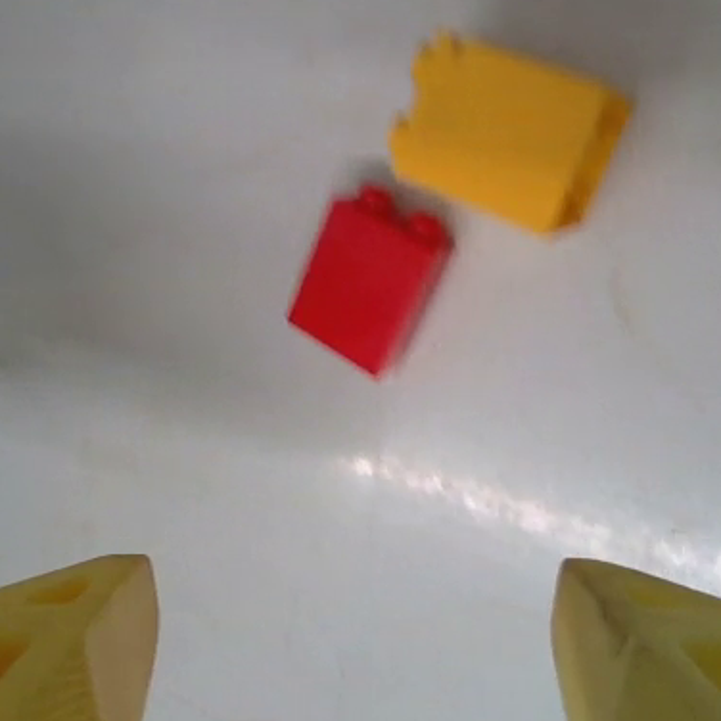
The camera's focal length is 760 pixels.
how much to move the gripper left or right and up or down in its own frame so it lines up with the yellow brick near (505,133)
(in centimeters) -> right: 3.0 centimeters, up: 3.8 centimeters
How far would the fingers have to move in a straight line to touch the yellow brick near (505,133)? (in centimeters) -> 9.9 centimeters
